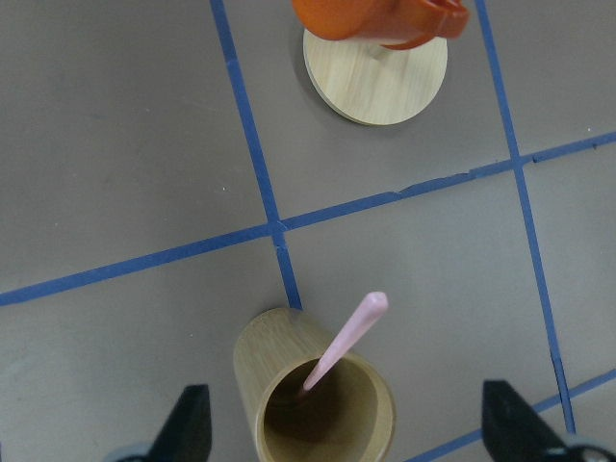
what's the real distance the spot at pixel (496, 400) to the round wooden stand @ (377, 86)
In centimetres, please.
Around 29.2 cm, point to point.

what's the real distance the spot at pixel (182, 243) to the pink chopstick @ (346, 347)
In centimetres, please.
Around 18.7 cm, point to point.

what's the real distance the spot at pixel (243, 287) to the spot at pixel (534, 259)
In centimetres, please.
Around 27.9 cm, point to point.

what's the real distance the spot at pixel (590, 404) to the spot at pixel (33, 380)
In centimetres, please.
Around 50.9 cm, point to point.

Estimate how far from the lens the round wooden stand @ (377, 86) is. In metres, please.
The round wooden stand @ (377, 86) sits about 0.372 m away.

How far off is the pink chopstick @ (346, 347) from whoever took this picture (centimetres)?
Its depth is about 20.7 cm.

